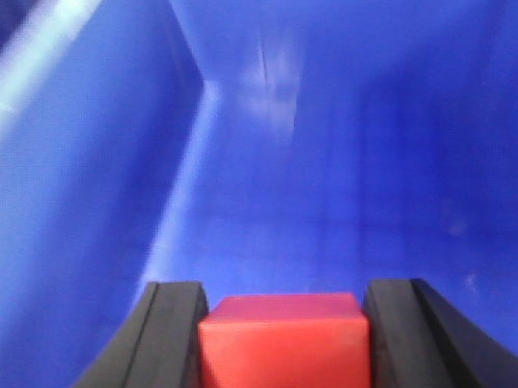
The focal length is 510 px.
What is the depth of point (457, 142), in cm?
45.6
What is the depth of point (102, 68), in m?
0.35
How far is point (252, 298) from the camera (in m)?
0.12
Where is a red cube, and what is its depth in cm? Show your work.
Pixel: (285, 363)
Opposite edges: (202, 372), (368, 367)
Apparent span = √((368 − 202)² + (372 − 367)²) = 166 px
Physical span ≈ 3.1 cm
Distance = focal length × physical span ÷ apparent span = 510 × 3.1 ÷ 166 = 9.5 cm
